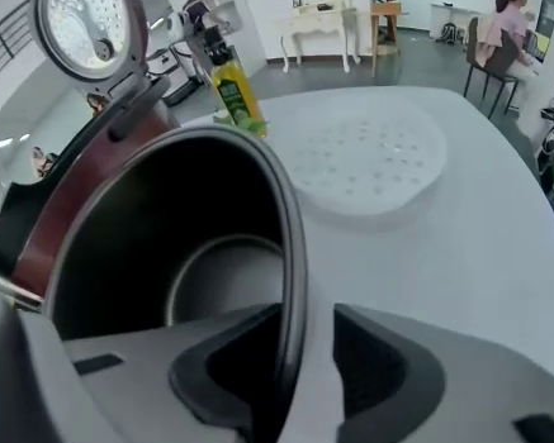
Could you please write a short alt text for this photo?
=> A wrist-camera view of a gripper at an open cooker with a dark pot, beside a bottle and a white perforated tray on a white table.
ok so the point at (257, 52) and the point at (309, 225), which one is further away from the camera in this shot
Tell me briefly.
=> That would be the point at (257, 52).
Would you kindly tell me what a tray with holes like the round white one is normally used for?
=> It is normally used for holding food above hot water so that steam can pass through the holes and cook it.
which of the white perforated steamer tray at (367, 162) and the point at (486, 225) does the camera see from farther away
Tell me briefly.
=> The white perforated steamer tray at (367, 162).
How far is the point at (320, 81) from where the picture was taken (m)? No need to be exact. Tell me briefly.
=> 1.96 meters, roughly.
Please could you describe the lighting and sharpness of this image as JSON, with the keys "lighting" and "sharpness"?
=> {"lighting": "bright indoor light", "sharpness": "somewhat soft and blurry"}
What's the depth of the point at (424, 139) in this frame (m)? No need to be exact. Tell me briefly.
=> 0.21 meters, roughly.
